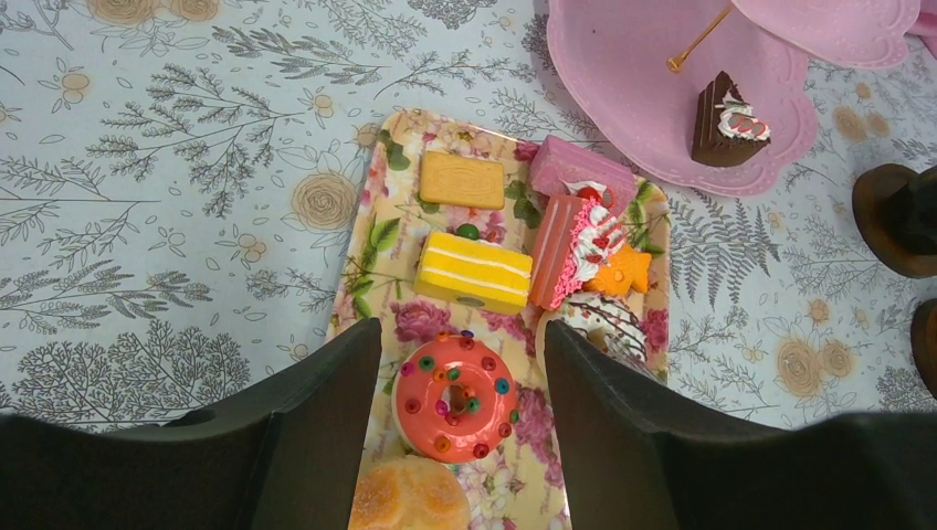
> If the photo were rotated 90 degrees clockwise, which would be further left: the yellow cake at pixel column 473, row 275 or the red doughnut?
The red doughnut
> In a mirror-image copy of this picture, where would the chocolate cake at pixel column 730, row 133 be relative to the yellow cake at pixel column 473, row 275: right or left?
Left
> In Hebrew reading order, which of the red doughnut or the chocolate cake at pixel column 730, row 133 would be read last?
The red doughnut
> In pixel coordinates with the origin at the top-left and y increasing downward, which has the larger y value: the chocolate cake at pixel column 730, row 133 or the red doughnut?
The red doughnut
